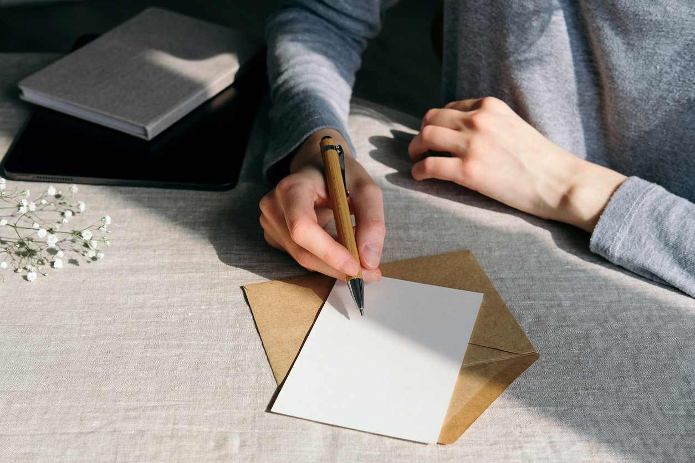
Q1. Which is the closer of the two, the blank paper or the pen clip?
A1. The blank paper.

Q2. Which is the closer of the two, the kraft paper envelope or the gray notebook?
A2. The kraft paper envelope.

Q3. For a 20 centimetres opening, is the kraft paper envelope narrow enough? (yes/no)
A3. Yes.

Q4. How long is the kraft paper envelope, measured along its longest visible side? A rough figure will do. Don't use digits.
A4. Seventeen centimetres.

